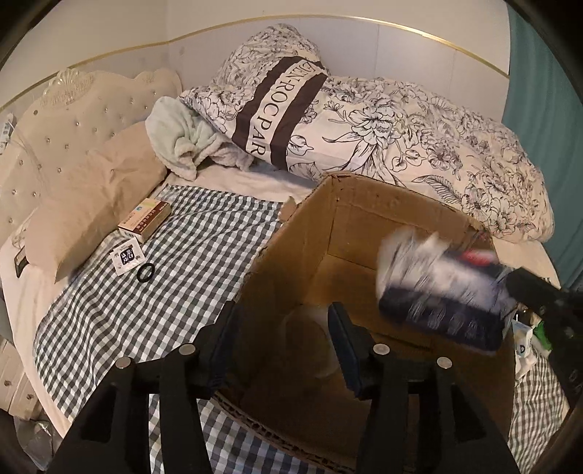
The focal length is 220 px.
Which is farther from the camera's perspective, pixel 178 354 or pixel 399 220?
pixel 399 220

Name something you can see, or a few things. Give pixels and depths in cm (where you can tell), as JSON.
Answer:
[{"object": "sachet", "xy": [126, 257], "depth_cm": 34.8}, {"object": "black ring", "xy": [147, 272]}, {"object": "open cardboard box", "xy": [292, 233], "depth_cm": 20.3}, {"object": "medicine box", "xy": [146, 219], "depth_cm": 39.3}]

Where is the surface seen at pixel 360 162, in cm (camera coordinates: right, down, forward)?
(15.2, -17.2, 39.5)

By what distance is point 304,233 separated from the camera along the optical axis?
0.23 metres

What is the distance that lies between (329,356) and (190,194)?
0.45 meters

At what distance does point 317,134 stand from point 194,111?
1.258ft

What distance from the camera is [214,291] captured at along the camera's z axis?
0.32 metres

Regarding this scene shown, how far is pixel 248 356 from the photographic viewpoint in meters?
0.20

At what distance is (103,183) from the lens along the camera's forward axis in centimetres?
38.5

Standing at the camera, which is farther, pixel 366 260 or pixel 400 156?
pixel 400 156

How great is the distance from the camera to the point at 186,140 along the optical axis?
0.52 m

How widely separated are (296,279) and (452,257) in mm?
176

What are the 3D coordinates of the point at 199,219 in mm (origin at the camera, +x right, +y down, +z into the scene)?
(-163, -61, 421)

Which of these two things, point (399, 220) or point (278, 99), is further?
point (278, 99)

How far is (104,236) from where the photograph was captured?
0.36 m

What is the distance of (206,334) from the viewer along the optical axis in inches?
3.38

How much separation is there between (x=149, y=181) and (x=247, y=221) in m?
0.31

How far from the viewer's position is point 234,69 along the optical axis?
55.0 centimetres
